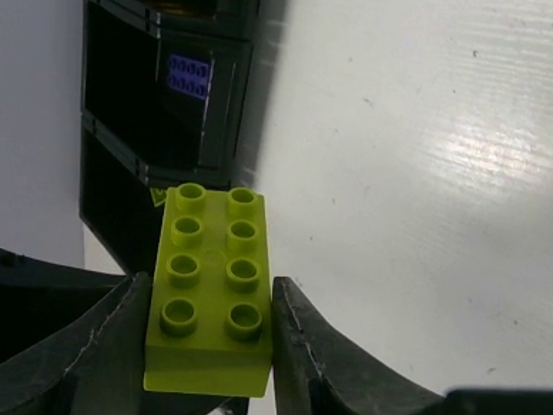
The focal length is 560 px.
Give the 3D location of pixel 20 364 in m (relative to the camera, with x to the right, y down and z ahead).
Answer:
(-0.040, 0.024, 0.084)

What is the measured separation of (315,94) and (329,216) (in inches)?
3.44

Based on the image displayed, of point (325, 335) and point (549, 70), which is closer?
point (325, 335)

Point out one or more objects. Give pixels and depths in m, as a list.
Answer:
- long eight-stud brick (210, 284): 0.150 m

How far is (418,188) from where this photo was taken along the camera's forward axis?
1.146 ft

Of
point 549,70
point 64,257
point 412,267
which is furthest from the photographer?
point 64,257

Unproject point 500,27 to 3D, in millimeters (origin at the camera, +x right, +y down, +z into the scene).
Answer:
(113, -90, 292)

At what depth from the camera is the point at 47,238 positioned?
2.525ft

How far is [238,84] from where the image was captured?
1.398 feet

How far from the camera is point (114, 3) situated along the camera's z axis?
17.31 inches

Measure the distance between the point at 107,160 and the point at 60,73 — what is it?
0.696ft

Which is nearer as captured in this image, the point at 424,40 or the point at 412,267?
the point at 424,40

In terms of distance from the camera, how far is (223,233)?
16.8 centimetres

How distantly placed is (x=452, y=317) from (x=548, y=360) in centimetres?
5.8

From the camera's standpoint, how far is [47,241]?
2.528 feet

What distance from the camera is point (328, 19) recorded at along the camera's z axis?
0.378 metres

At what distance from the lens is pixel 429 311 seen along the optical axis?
1.181 ft

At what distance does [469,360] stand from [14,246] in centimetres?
62.0
